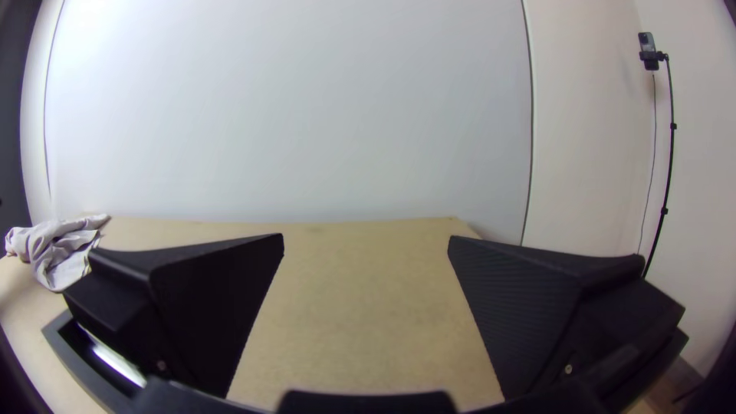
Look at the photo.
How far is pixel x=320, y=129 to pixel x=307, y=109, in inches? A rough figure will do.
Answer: 2 inches
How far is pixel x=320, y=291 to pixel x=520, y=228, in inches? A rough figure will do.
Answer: 25 inches
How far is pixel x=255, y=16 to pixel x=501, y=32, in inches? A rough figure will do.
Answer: 25 inches
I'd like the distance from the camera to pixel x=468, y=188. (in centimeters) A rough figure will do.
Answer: 63 centimeters
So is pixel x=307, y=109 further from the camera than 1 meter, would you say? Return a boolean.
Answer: false
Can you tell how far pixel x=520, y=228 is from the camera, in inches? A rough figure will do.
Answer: 26 inches
